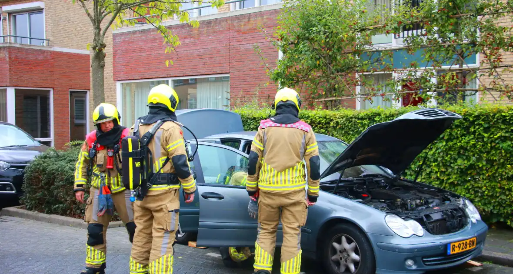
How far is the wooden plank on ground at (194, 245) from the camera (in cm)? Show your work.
Edge pixels: (187, 244), (207, 247)
Actual size ≈ 27.6 cm
Size in pixels = sqrt((207 - 187)^2 + (247 - 244)^2) = 20 px
Focal length ≈ 480 px
Depth = focal length * actual size / size in pixels = 480 * 27.6 / 20 = 662.4 cm
